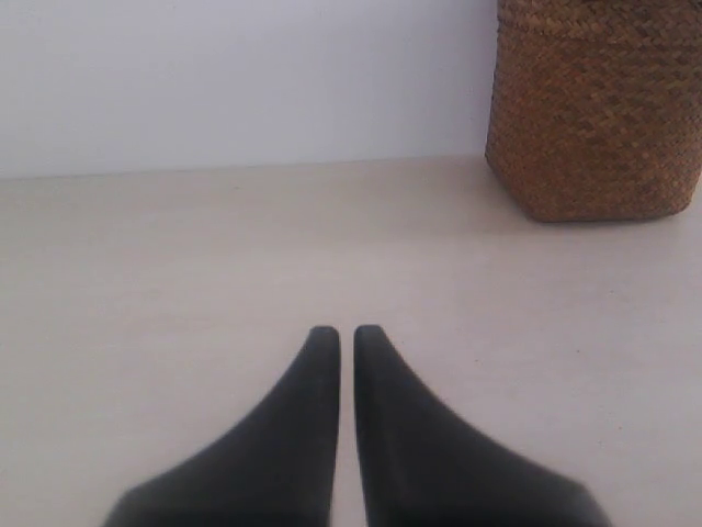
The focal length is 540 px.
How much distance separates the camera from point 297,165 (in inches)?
26.94

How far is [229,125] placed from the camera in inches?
25.72

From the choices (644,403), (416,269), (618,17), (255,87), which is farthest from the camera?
(255,87)

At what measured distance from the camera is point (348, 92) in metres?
0.636

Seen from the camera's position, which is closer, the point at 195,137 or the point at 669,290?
the point at 669,290

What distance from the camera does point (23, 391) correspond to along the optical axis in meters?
0.374

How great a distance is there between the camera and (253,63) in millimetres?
613

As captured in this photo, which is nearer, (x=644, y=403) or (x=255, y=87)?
(x=644, y=403)

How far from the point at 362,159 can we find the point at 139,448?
1.470 feet

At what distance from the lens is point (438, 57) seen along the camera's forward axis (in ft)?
2.033

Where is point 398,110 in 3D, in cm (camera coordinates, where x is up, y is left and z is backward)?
(15.5, -6.0, -65.2)

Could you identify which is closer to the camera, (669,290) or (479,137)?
(669,290)

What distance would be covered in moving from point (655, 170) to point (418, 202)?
0.730ft

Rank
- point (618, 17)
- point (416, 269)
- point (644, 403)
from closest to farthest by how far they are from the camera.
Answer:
point (644, 403) → point (618, 17) → point (416, 269)

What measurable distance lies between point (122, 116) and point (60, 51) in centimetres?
9.0

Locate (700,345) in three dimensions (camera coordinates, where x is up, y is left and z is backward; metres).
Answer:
(-0.075, -0.249, -0.387)

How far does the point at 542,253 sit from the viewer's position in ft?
1.622

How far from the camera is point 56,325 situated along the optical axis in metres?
0.433

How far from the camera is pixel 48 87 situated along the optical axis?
0.619 m

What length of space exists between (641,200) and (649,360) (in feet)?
0.621

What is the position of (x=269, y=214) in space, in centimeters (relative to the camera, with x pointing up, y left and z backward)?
(2.6, 8.5, -57.5)

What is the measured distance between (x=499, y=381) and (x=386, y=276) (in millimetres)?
142

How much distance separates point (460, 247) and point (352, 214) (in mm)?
122
